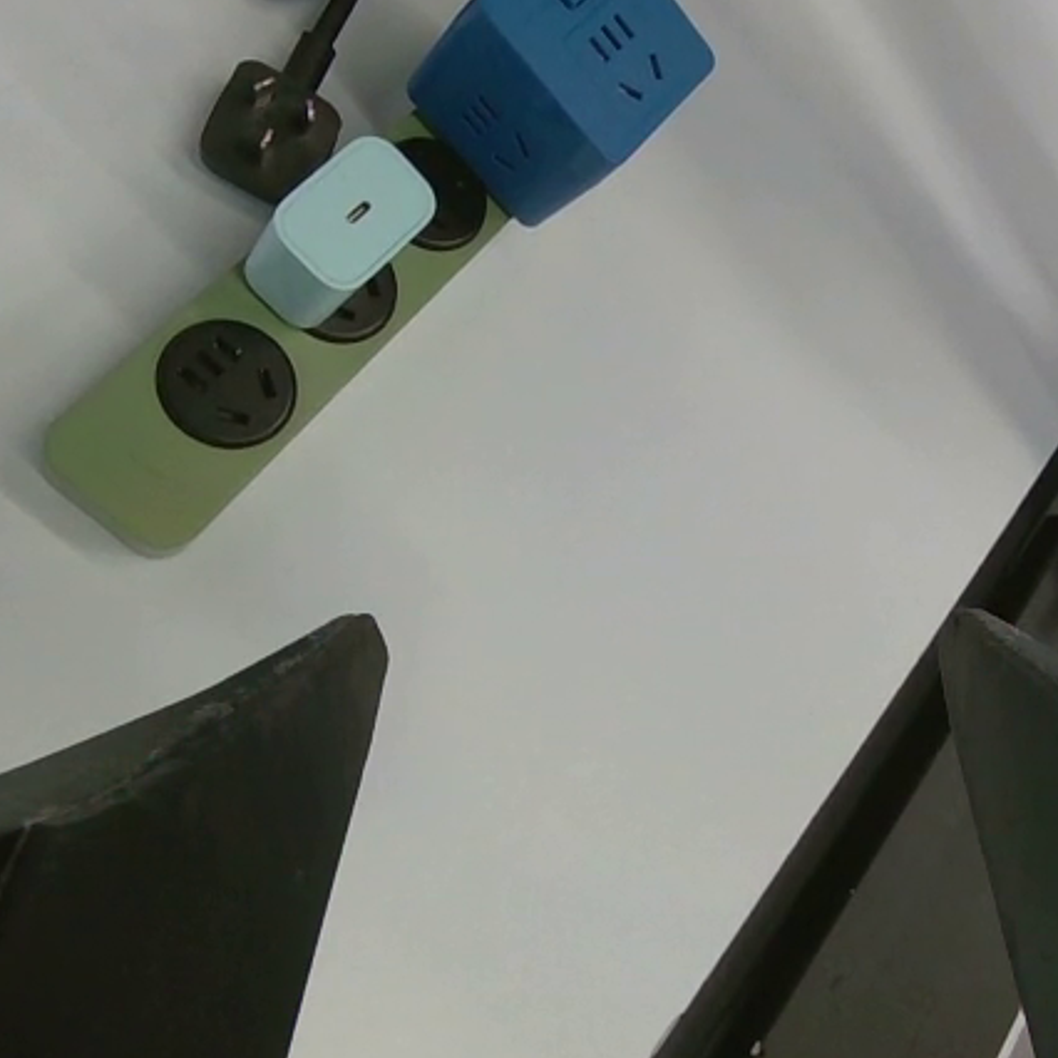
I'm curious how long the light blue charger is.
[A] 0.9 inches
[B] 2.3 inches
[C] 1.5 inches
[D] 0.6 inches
[B] 2.3 inches
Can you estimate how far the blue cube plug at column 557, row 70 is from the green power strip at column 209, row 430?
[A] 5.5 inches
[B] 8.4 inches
[A] 5.5 inches
